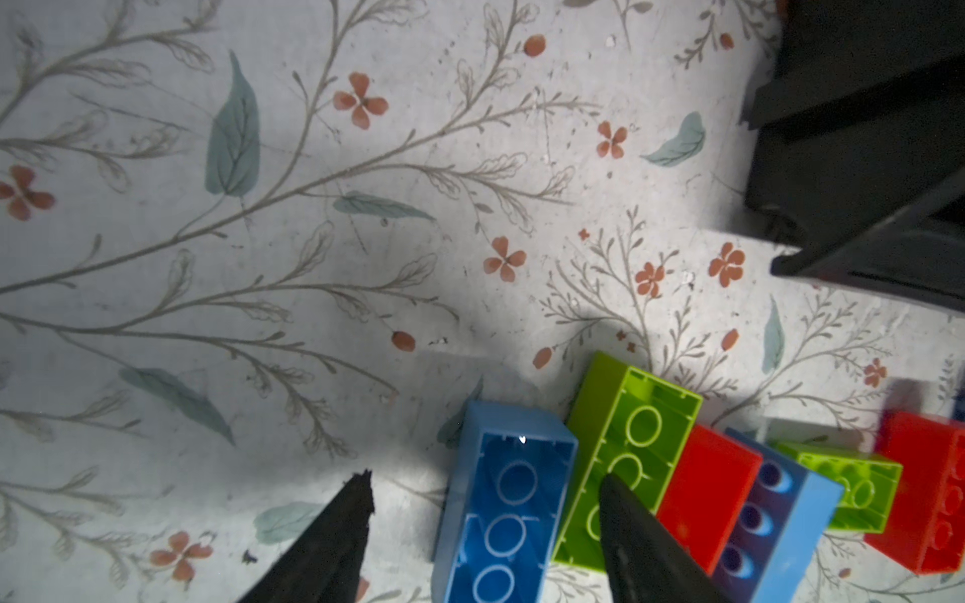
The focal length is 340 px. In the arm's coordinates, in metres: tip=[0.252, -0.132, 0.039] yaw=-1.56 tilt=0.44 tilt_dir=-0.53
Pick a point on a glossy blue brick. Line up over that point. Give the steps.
Glossy blue brick: at (506, 521)
Where the gripper would land: (476, 478)
Error right in the image ≈ 0.010 m
Error up in the image ≈ -0.014 m
Image right, in the arm's axes = (cos(yaw), sin(yaw)) = (cos(-1.56), sin(-1.56)) = (0.011, -1.000)
Image up, in the arm's axes = (-sin(yaw), cos(yaw)) = (1.000, 0.011)
Move = error right · image right + error up · image up = 0.010 · (0.011, -1.000) + (-0.014) · (1.000, 0.011) = (-0.014, -0.010) m
New position = tip + move = (0.252, -0.132) + (-0.014, -0.010) = (0.238, -0.142) m
Distance to move = √((-0.014)² + (-0.010)²) = 0.017 m
Lined up to begin with (within 0.02 m)? 0.017 < 0.02, so yes
